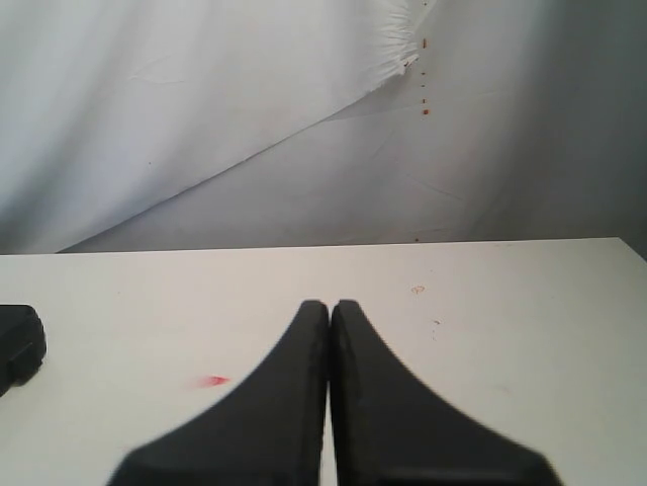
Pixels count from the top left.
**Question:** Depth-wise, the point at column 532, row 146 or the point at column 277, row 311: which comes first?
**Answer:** the point at column 277, row 311

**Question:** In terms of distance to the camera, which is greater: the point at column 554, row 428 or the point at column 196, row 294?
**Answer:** the point at column 196, row 294

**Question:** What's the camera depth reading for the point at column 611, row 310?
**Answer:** 52.4 cm

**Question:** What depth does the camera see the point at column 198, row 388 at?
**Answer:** 44.6 cm

